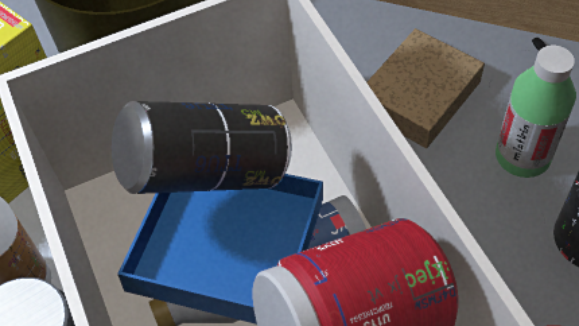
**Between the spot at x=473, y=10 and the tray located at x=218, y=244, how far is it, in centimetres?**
144.6

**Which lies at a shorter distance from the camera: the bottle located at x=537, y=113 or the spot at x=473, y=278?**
spot at x=473, y=278

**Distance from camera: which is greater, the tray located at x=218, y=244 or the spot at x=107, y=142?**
spot at x=107, y=142

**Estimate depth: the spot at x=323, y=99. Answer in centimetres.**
71.4

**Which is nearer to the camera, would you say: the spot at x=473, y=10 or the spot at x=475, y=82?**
spot at x=475, y=82

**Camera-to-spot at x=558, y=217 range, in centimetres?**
71.0

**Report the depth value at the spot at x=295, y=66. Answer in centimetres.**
76.2

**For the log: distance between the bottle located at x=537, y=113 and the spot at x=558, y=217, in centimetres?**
9.9

